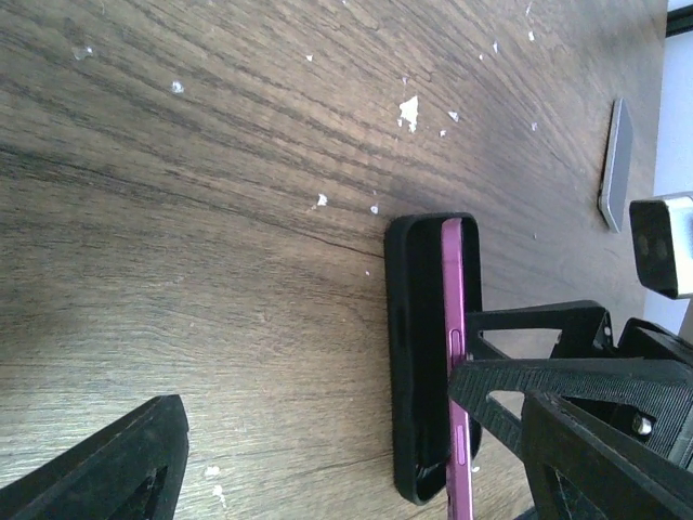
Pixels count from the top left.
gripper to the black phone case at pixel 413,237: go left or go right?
right
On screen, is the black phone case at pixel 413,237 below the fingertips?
no
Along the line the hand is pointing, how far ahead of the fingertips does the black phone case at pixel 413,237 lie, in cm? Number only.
11.9
